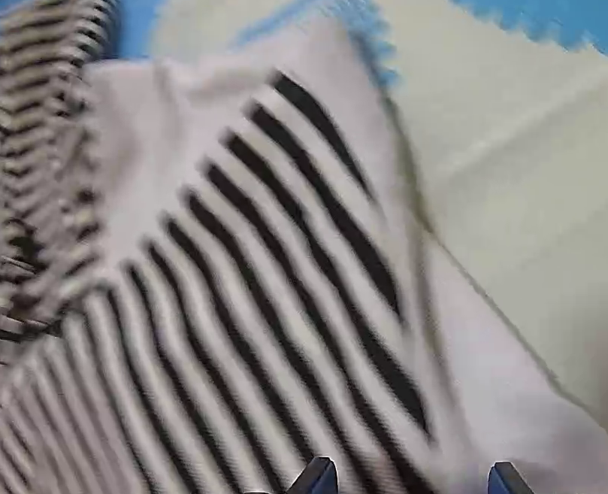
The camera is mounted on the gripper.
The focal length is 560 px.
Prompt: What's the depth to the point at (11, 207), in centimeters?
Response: 32.5 cm

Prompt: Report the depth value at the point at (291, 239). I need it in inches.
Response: 8.4 in

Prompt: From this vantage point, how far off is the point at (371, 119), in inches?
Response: 8.4 in

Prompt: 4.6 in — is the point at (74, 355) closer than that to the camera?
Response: no

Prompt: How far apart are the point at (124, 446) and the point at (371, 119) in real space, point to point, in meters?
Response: 0.171 m

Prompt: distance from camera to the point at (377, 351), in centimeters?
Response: 18.5 cm

